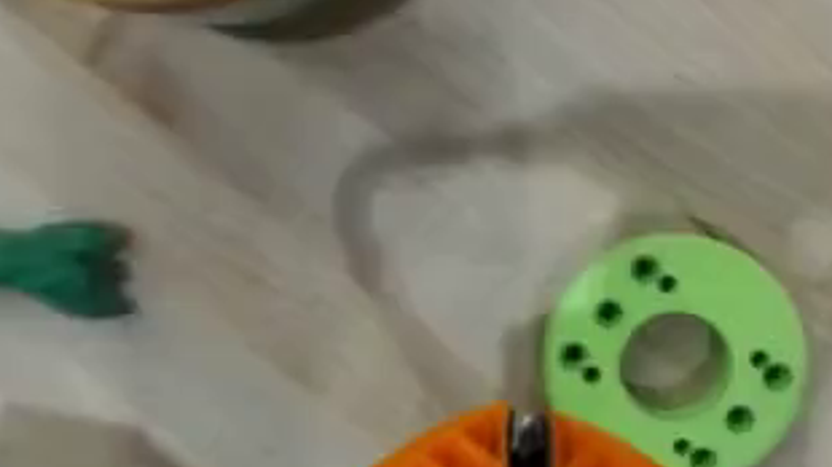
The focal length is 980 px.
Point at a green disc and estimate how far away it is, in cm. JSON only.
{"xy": [677, 272], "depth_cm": 32.7}
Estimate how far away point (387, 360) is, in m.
0.360
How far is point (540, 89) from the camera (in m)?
0.335
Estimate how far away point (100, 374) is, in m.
0.366
